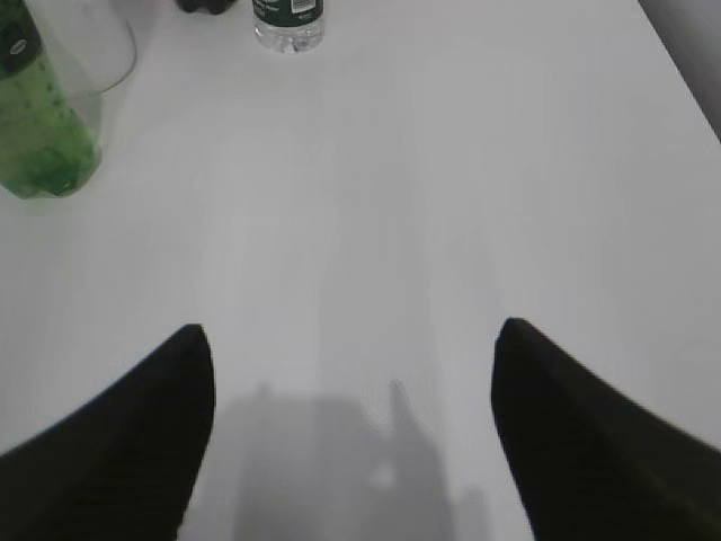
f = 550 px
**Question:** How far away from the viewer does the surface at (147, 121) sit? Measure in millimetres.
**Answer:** 385 millimetres or so.

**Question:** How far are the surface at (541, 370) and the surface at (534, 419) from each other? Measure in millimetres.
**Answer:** About 10 millimetres.

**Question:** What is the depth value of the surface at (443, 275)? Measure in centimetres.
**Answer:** Approximately 32 centimetres.

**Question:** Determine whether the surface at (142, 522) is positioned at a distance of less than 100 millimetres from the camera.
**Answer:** Yes.

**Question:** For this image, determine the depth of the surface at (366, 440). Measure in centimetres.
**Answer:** About 26 centimetres from the camera.

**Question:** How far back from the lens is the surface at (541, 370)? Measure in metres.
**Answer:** I'd estimate 0.10 metres.

